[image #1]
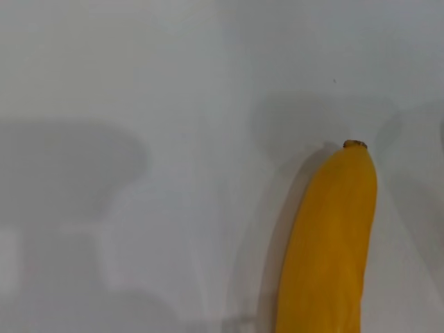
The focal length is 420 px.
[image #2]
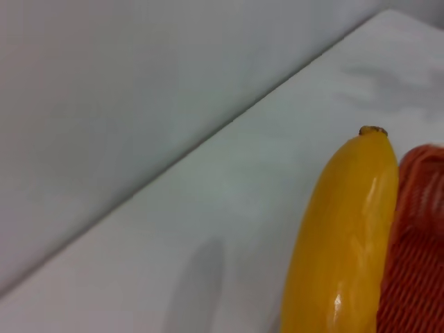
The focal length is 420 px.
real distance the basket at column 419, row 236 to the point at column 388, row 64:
33.3 cm
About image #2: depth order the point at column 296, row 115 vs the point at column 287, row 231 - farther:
the point at column 296, row 115
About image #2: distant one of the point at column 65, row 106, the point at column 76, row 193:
the point at column 76, row 193
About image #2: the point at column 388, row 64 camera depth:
67.6 cm
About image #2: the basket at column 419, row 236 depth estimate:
44.8 cm
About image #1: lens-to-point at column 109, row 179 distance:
24.0 cm
